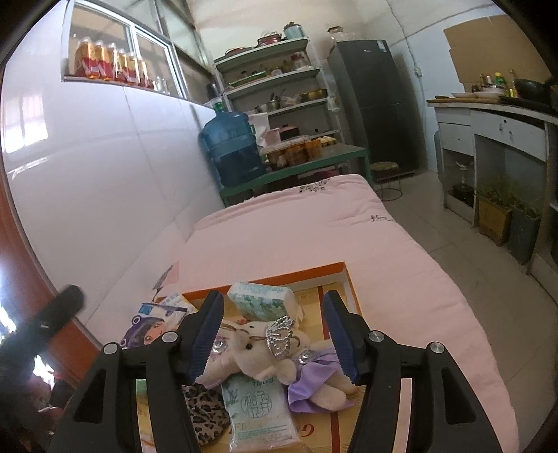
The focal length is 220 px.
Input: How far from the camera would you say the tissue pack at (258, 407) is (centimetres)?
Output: 13.0 centimeters
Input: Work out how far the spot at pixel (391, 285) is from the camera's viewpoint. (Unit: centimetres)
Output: 23.3 centimeters
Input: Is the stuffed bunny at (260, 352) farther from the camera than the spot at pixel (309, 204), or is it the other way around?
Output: The spot at pixel (309, 204)
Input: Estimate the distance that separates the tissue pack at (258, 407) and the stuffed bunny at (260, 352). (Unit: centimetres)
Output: 5.2 centimeters
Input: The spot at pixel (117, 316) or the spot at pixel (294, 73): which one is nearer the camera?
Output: The spot at pixel (117, 316)
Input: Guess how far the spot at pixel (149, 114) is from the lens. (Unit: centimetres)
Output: 56.0 centimeters
